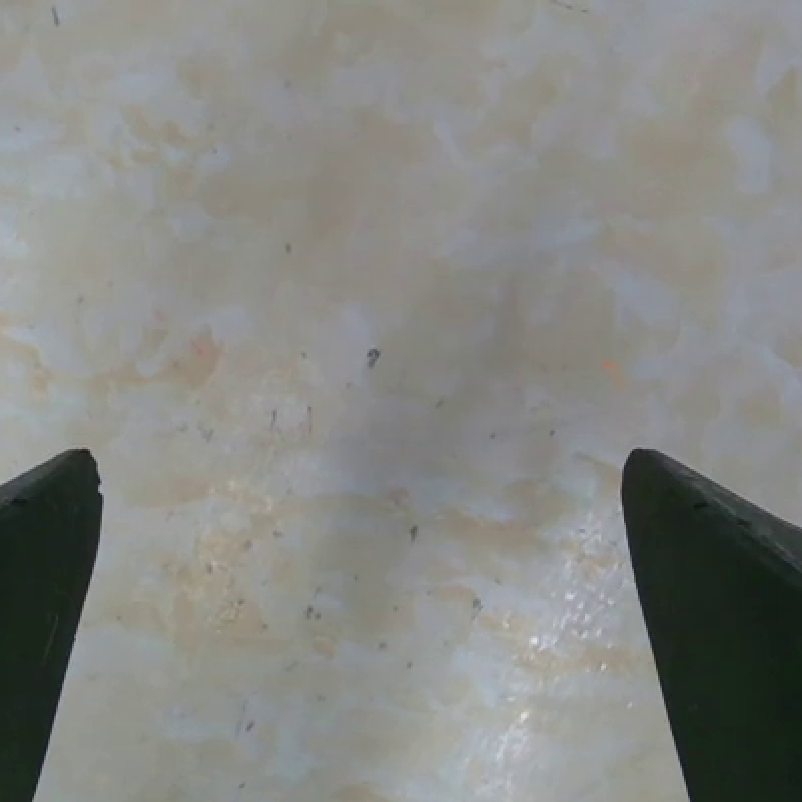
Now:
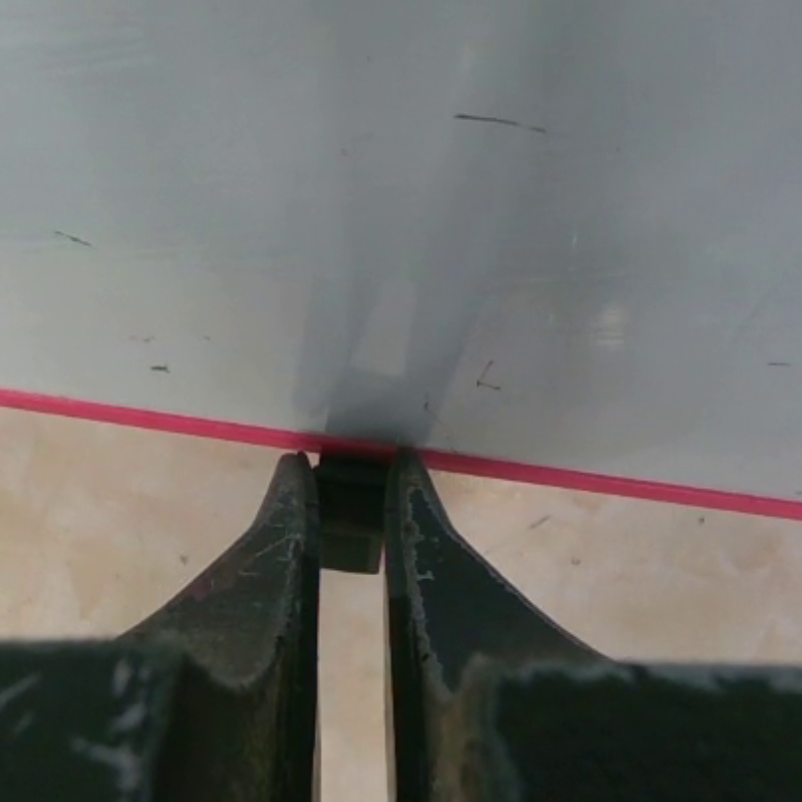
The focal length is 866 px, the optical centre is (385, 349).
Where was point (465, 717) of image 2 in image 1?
on the gripper
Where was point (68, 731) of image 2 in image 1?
on the gripper
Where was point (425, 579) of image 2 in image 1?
on the gripper
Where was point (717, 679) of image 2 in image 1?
on the gripper
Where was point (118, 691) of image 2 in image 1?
on the gripper
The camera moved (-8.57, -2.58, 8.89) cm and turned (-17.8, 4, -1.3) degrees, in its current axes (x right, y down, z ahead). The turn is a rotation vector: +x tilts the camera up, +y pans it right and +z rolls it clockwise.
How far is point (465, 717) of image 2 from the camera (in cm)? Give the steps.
Match in image 1: it moves with the camera, so can't triangulate
Estimated depth ≈ 3.2 cm
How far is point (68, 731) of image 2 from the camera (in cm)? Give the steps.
Match in image 1: it moves with the camera, so can't triangulate
Estimated depth ≈ 3.1 cm
